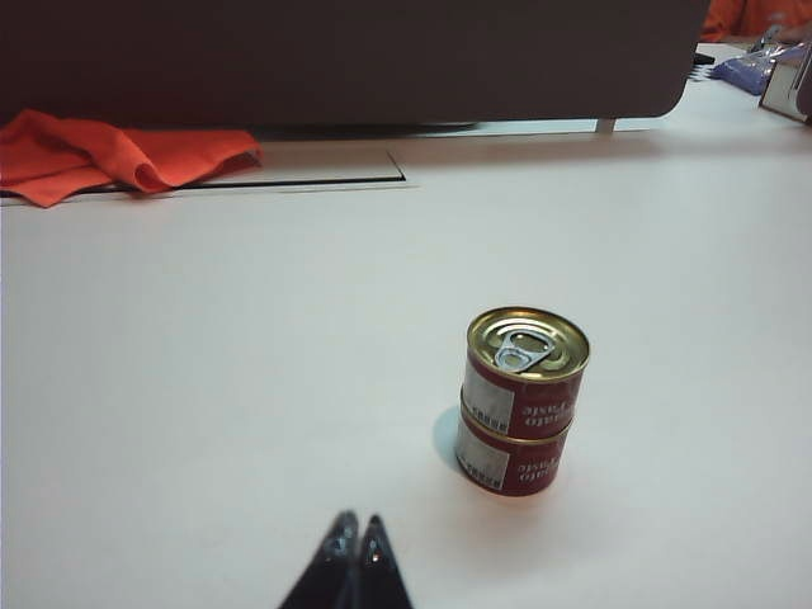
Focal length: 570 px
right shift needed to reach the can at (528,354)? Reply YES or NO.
YES
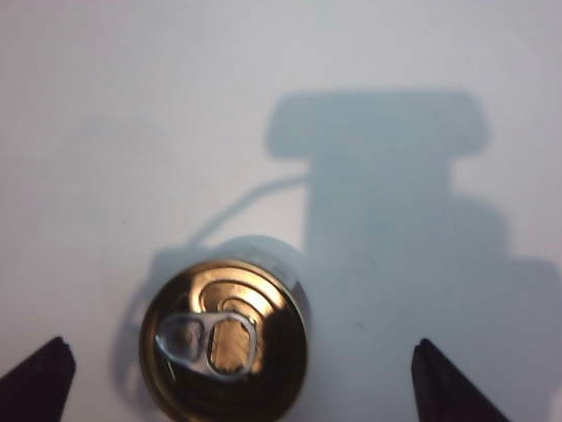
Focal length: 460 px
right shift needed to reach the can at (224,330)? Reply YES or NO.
NO
